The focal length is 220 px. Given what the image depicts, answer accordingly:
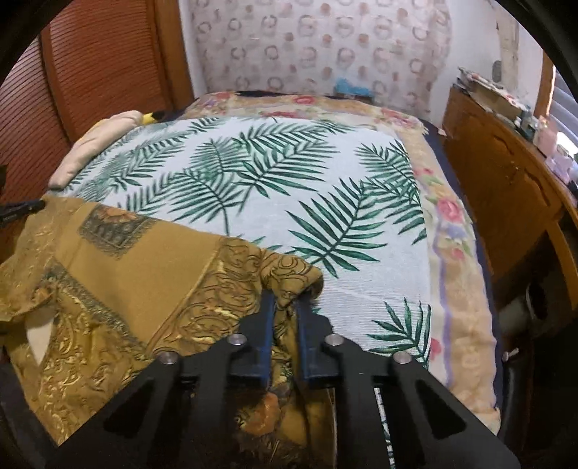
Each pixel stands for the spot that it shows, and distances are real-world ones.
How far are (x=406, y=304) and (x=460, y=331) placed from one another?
1.248 feet

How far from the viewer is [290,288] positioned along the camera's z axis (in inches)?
4.39

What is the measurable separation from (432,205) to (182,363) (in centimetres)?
71.1

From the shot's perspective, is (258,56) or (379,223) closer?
(379,223)

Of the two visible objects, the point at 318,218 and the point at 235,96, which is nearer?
the point at 318,218

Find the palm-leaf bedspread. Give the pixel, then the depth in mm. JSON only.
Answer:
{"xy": [275, 188], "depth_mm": 203}

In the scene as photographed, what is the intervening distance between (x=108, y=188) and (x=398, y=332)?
36.0 centimetres

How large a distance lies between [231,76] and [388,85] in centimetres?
144.1

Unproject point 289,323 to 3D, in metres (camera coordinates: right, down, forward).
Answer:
(0.004, 0.042, 0.104)

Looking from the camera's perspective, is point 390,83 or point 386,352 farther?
point 390,83

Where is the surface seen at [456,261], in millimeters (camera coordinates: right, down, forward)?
(433, 56, 430)

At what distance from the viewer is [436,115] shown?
4.613 ft

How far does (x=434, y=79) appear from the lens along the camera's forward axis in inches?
45.96

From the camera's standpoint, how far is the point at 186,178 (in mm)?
225

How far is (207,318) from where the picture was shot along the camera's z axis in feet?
0.366

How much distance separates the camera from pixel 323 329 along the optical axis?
8.8cm

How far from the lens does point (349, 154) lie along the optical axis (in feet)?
0.776

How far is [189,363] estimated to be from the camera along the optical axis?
6.5 cm

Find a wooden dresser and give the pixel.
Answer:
(506, 188)
